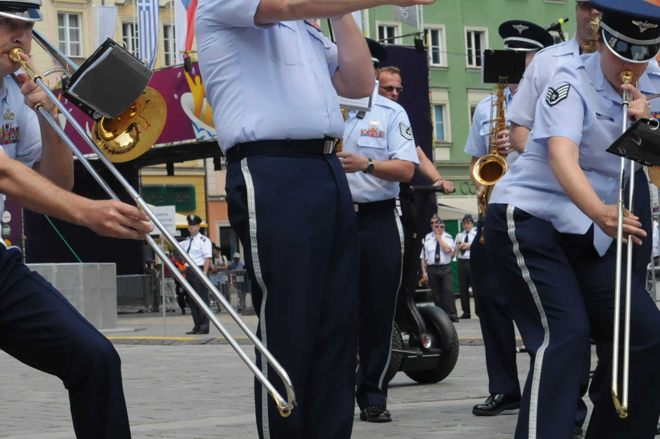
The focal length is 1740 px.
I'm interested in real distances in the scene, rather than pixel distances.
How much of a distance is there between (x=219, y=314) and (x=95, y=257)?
318 inches

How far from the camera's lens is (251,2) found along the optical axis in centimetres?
609

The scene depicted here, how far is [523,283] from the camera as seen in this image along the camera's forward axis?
673 centimetres

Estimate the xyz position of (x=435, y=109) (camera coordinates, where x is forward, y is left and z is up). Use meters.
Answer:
(59.91, -3.63, 3.78)

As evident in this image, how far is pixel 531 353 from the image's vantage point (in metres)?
6.69

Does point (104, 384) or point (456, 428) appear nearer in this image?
point (104, 384)

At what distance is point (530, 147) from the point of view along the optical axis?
22.6 feet

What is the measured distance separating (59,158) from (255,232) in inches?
29.5

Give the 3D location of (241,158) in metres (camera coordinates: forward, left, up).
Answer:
(6.25, 0.32, 0.22)

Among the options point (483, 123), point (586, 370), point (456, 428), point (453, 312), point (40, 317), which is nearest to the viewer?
point (40, 317)

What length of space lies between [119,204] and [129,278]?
2863 centimetres

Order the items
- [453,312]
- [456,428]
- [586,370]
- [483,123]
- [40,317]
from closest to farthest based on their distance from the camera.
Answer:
1. [40,317]
2. [586,370]
3. [456,428]
4. [483,123]
5. [453,312]

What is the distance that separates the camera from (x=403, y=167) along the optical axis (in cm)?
976

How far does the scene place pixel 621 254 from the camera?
6.67 m

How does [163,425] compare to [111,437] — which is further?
[163,425]

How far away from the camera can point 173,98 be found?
29684mm

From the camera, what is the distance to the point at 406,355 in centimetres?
1239

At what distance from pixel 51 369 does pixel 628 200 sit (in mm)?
2944

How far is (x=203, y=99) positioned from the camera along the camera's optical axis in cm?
3018

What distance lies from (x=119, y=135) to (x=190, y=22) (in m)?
26.5

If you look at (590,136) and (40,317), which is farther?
(590,136)

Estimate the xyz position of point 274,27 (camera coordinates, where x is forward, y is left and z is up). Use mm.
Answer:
(6275, 199, 694)

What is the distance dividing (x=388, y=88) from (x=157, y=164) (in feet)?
69.7
